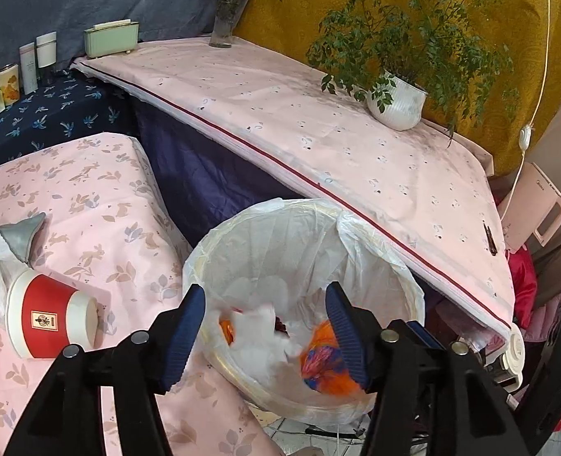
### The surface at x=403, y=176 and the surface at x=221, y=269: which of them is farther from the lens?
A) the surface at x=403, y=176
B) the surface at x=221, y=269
A)

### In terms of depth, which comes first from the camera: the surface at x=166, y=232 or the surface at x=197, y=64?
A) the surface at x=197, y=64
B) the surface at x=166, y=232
B)

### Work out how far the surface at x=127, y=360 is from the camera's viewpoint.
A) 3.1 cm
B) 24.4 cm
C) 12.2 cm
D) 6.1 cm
D)

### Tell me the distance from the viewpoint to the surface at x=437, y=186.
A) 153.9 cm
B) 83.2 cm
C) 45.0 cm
C)

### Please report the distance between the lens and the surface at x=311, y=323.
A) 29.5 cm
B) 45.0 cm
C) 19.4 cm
B)

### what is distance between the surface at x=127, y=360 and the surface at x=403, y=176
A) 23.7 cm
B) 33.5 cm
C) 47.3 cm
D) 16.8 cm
C)

